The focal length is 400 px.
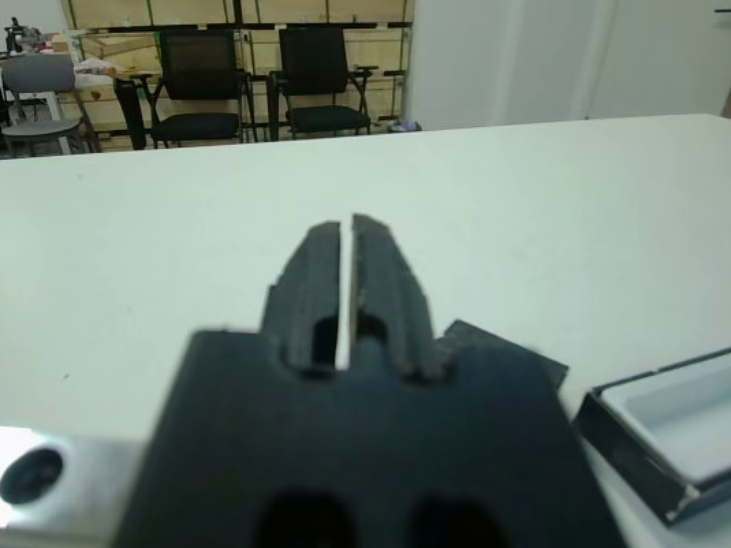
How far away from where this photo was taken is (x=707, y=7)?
6.558 feet

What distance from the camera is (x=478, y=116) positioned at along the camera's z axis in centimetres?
279.4

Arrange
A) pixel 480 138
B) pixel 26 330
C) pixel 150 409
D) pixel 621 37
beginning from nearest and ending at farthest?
pixel 150 409 → pixel 26 330 → pixel 480 138 → pixel 621 37

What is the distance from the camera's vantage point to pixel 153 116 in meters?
2.082

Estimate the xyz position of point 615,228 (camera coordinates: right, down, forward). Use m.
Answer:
(0.221, -0.040, 0.370)

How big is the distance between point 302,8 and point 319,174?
2463mm

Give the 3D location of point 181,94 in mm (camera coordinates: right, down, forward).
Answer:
(-1077, -1047, 2269)

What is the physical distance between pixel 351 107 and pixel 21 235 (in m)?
2.522

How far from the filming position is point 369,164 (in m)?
0.531

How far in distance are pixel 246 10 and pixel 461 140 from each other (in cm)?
239.5

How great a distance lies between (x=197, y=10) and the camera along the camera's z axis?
93.97 inches

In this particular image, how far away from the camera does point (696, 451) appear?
17.2 centimetres

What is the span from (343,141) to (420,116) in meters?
2.318

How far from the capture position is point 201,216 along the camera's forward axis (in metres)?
0.387

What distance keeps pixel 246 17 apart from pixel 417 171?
251.2 centimetres

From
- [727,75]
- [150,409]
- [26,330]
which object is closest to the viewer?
[150,409]

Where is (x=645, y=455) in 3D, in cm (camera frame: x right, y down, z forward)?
(10.3, 6.7, 15.5)

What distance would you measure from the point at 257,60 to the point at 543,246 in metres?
2.581

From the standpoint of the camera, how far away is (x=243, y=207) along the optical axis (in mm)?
410

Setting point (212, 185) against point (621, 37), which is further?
point (621, 37)

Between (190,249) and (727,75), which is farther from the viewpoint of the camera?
(727,75)

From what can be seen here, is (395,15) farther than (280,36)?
Yes

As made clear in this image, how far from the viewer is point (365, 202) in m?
0.419
